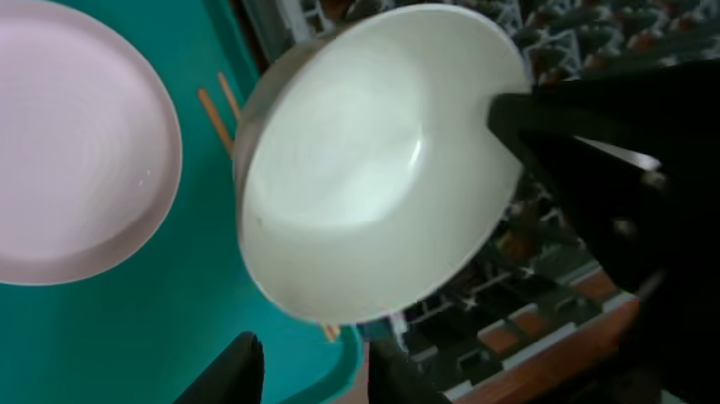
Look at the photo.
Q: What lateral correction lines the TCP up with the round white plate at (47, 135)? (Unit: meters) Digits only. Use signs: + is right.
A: -0.186
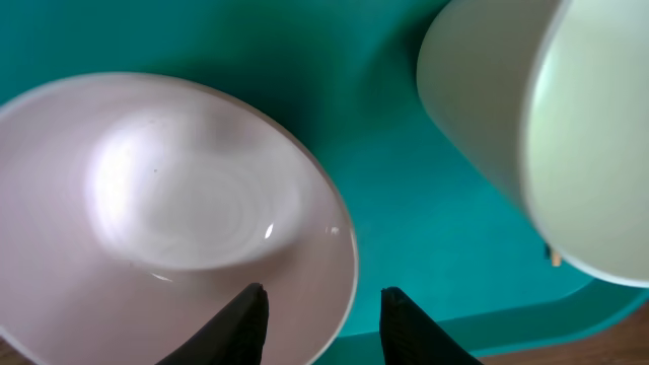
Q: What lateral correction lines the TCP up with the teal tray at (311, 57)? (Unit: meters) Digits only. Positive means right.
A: -0.004
